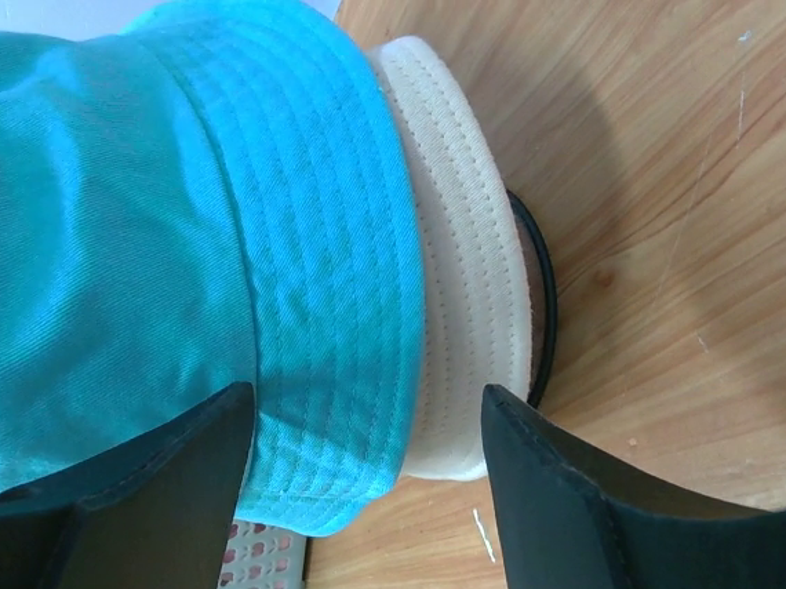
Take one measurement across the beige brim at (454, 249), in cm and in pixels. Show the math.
Physical size: about 14.0 cm
Opposite edges: (439, 58), (474, 479)
Apparent size = sqrt((474 - 439)^2 + (479 - 58)^2) = 422 px
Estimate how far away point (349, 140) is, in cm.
14.4
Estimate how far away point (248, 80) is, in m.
0.15
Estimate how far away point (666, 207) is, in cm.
17.6
